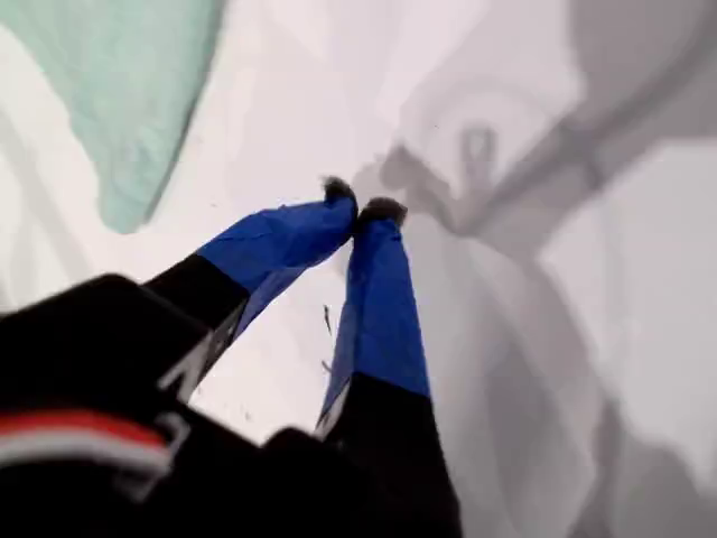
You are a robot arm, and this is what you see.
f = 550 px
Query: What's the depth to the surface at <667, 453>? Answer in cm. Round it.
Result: roughly 17 cm
